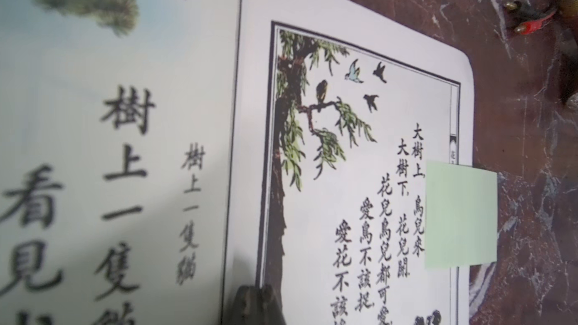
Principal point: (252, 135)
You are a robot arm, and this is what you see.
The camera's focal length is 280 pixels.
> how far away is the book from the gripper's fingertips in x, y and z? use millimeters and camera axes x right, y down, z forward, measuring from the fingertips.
(-26, -52, -29)
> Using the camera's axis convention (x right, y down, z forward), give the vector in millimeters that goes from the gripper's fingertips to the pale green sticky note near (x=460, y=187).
(120, -23, 67)
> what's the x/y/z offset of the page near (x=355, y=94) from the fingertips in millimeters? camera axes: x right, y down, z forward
(44, -68, 27)
